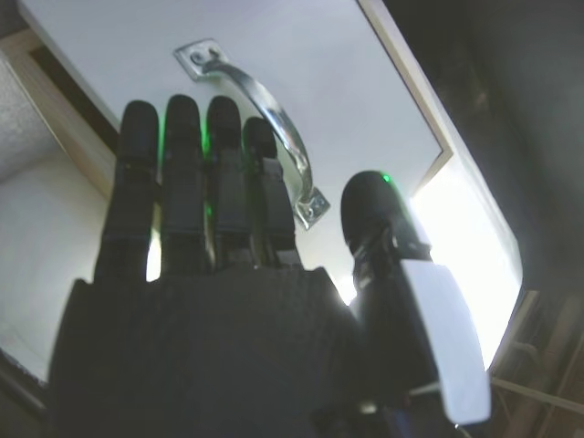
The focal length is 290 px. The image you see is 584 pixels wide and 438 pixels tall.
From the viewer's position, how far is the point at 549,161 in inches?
23.36

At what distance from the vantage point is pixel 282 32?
0.24 meters

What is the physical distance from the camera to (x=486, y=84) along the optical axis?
0.60 metres

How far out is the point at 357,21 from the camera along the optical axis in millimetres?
280

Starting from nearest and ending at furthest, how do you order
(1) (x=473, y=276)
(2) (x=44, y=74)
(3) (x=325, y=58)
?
(2) (x=44, y=74) < (3) (x=325, y=58) < (1) (x=473, y=276)

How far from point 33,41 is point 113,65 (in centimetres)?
5.1

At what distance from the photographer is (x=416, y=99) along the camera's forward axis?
12.01 inches

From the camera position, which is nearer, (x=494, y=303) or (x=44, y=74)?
(x=44, y=74)

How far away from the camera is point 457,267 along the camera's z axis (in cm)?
56.4

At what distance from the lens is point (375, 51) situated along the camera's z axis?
28.7 cm

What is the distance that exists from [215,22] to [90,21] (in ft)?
0.28

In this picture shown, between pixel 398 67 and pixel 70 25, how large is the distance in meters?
0.28

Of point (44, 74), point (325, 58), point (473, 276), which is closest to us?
point (44, 74)

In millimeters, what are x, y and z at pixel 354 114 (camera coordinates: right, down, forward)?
(57, -112, 269)

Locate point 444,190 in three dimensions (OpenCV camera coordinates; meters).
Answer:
(0.294, -0.088, 0.558)

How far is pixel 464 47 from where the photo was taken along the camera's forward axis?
598 mm

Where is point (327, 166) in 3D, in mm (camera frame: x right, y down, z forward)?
(29, -59, 251)

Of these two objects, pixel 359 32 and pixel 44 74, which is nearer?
pixel 44 74

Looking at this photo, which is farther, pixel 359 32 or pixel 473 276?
pixel 473 276

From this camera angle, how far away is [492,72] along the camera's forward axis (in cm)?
58.5

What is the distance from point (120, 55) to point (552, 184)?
811 millimetres

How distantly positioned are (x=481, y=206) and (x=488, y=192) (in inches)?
1.67

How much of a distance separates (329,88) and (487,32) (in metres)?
0.54
